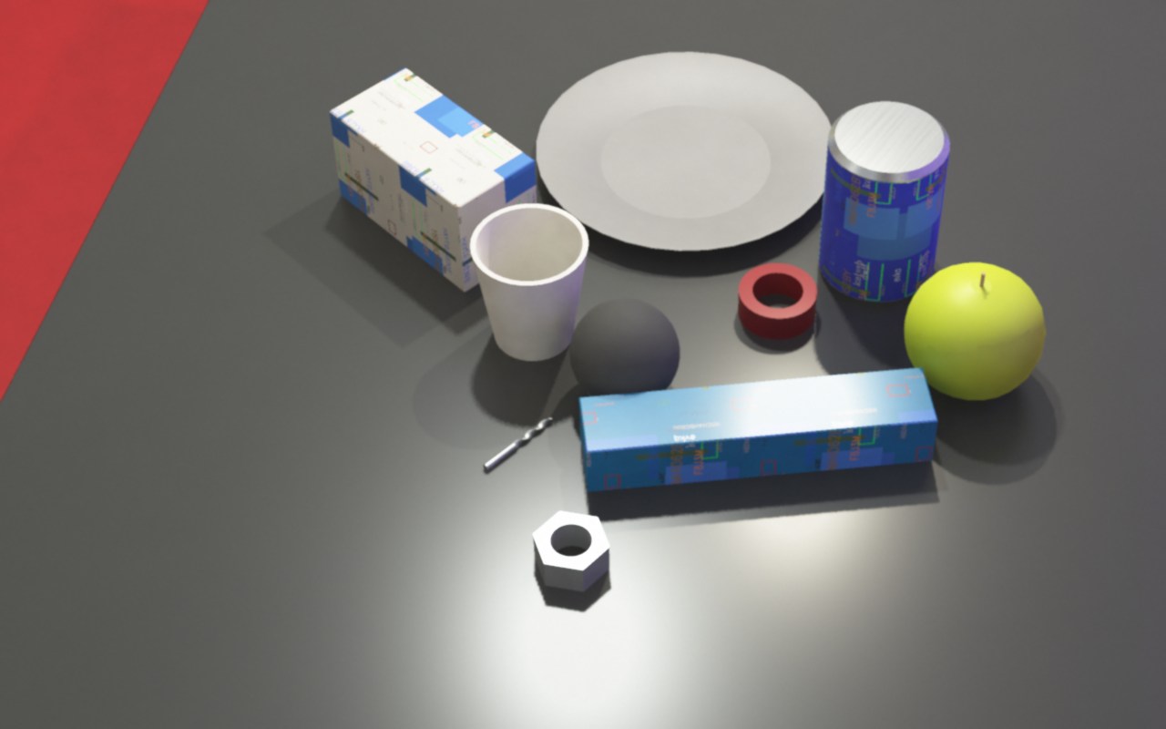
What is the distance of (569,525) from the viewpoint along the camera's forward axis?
1256mm

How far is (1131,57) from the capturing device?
1562 mm

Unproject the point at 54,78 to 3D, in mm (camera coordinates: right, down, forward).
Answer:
(-654, -353, 2727)

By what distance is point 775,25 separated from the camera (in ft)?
5.234

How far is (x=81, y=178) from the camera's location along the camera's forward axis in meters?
2.600

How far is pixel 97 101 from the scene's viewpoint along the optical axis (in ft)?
8.843

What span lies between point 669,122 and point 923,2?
232mm

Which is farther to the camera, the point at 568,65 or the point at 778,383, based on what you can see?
the point at 568,65

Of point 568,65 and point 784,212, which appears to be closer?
point 784,212

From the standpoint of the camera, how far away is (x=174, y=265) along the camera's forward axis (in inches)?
56.57

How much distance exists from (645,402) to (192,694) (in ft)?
1.016

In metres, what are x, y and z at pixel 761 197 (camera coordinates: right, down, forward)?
(0.118, -0.111, 1.461)

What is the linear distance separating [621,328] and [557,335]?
71 millimetres

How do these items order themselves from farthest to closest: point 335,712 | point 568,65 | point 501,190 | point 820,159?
1. point 568,65
2. point 820,159
3. point 501,190
4. point 335,712

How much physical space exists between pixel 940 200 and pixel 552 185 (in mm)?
261

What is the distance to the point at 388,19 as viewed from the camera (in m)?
1.610

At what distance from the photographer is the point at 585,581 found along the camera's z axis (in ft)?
4.076

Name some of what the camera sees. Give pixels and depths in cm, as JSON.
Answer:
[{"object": "box", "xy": [756, 429], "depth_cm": 128.0}]
